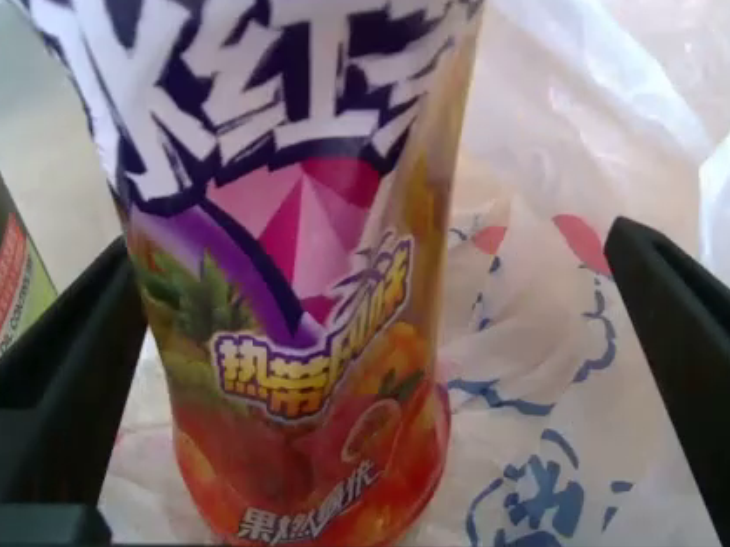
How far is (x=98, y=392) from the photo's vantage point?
0.286ft

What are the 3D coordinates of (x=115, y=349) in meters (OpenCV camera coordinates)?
(-0.043, 0.013, 0.095)

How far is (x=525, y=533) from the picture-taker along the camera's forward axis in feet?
0.432

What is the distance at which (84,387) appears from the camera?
3.23 inches

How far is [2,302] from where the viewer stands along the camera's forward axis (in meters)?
0.136

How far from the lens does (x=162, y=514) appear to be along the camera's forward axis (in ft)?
0.464

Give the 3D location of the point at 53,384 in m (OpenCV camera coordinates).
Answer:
(-0.043, 0.015, 0.077)

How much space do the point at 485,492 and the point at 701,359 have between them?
0.216ft

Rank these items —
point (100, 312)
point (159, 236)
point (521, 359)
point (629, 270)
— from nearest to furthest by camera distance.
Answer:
point (159, 236) → point (100, 312) → point (629, 270) → point (521, 359)

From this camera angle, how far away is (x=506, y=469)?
0.466 feet

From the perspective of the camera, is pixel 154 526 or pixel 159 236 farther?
pixel 154 526

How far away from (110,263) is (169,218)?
4.7 cm

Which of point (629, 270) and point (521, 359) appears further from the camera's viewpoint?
point (521, 359)

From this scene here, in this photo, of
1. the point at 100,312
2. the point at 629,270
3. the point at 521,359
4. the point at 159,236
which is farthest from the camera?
the point at 521,359

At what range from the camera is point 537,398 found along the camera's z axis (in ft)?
0.507

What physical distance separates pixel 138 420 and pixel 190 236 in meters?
0.114

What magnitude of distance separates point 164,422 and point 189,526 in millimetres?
32

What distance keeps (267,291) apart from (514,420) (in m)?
0.104

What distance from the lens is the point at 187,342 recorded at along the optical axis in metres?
0.078

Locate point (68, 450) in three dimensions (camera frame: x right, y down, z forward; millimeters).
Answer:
(-41, 24, 77)

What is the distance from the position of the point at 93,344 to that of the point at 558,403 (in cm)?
11.8

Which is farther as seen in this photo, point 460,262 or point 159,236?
point 460,262

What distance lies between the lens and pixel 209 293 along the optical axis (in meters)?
0.070
